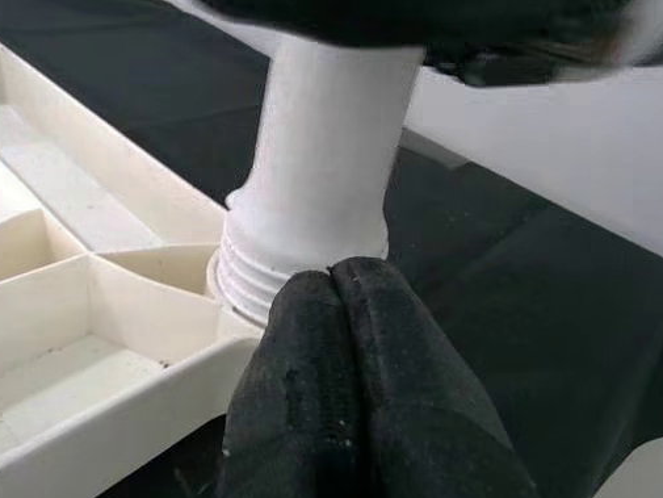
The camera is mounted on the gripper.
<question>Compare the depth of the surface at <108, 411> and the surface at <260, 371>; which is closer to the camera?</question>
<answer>surface at <260, 371></answer>
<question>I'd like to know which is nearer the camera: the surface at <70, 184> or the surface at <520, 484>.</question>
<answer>surface at <520, 484></answer>
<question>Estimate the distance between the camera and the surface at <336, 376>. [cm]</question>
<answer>6.4</answer>
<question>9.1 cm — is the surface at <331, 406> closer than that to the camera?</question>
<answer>yes</answer>
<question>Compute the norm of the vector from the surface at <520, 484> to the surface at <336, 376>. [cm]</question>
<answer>2.2</answer>
